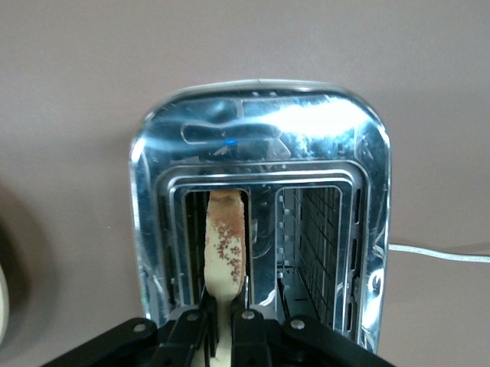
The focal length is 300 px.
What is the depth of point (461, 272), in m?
0.39
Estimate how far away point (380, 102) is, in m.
0.33
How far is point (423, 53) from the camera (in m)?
0.32
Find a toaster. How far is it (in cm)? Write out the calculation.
Pixel: (302, 147)
Endpoints: (132, 200), (388, 220)
Span in the image = sqrt((388 - 132)^2 + (220 - 200)^2) = 257 px
Actual span: about 14.6 cm
Distance = focal length * actual span / span in the image = 300 * 14.6 / 257 = 17.0 cm
